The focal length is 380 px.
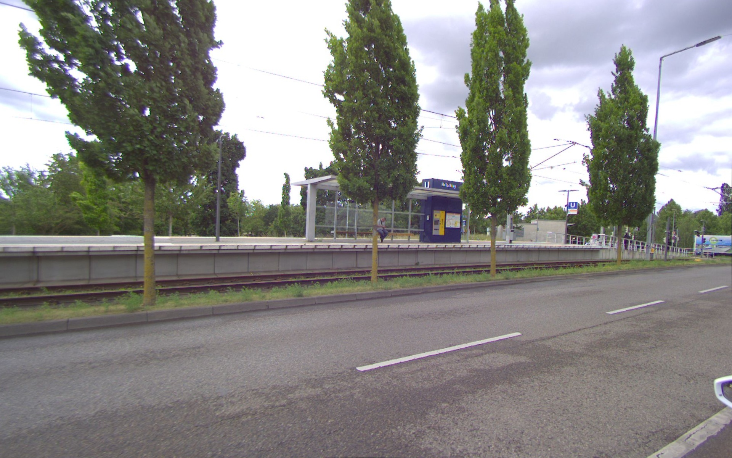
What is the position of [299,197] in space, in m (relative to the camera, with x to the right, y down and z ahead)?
(-8.58, -4.10, 46.19)

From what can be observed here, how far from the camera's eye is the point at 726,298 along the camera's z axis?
920 cm

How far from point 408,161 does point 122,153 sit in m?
6.59

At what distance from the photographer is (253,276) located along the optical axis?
12.8 meters

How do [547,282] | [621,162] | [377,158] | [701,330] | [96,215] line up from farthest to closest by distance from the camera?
[96,215]
[621,162]
[547,282]
[377,158]
[701,330]

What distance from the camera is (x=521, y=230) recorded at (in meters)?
53.1

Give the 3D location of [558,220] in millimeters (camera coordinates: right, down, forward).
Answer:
(26215, -1447, 51866)

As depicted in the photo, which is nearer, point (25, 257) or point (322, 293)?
point (322, 293)

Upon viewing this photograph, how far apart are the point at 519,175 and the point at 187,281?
1146 centimetres

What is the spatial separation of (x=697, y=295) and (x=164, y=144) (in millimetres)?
12932

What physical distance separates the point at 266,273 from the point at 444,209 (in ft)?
40.8

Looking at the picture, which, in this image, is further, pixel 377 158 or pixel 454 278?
pixel 454 278

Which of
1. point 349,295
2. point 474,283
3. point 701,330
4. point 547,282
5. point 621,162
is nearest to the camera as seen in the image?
point 701,330

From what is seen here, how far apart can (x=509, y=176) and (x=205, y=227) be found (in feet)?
102

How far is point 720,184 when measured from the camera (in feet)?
127

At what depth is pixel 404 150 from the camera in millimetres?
9676

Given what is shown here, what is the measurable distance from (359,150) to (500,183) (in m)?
4.83

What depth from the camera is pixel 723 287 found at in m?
11.1

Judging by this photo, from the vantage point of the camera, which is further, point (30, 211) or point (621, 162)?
point (30, 211)

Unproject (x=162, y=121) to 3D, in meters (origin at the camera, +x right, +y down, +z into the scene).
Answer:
(-3.76, -1.92, 6.82)

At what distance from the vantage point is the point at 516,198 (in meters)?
13.0

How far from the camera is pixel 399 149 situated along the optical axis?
948 cm

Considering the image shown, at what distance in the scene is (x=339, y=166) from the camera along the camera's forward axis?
1033cm
